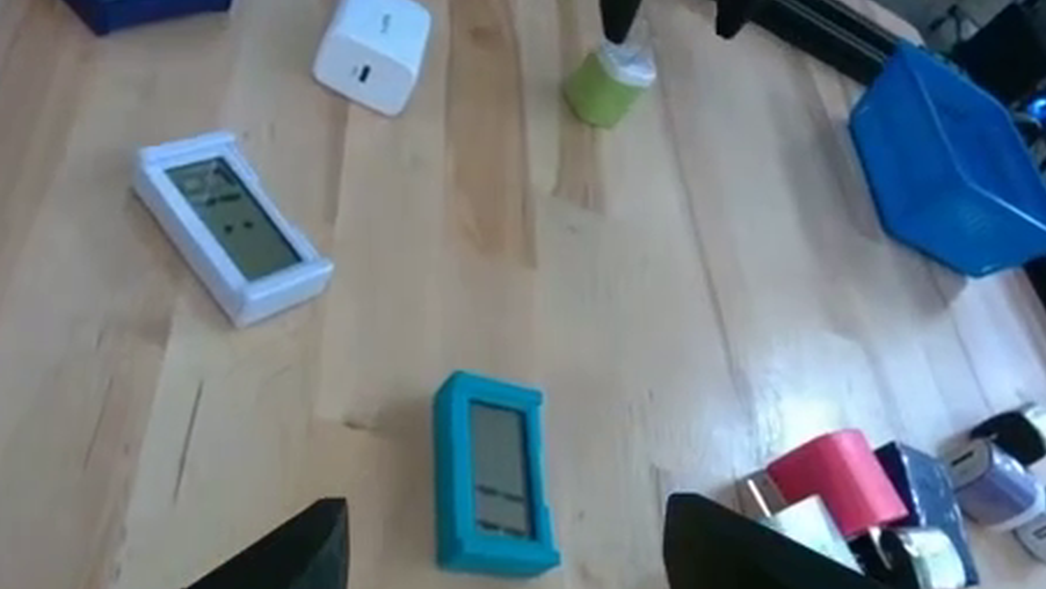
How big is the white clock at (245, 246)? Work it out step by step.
True span ≈ 6.5 cm
Endpoints: (168, 145), (291, 305)
Apparent span = sqrt((291 - 168)^2 + (305 - 145)^2) = 202 px
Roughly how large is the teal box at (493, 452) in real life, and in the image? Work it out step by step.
True span ≈ 6.6 cm
Endpoints: (491, 377), (498, 574)
Apparent span = sqrt((498 - 491)^2 + (574 - 377)^2) = 197 px
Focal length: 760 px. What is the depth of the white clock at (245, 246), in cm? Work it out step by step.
Depth = focal length * true span / apparent span = 760 * 6.5 / 202 = 24.5 cm
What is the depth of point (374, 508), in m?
0.232
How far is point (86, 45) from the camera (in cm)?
26.3
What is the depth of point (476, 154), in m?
0.334
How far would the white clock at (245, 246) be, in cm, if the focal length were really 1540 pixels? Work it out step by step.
Depth = focal length * true span / apparent span = 1540 * 6.5 / 202 = 49.6 cm
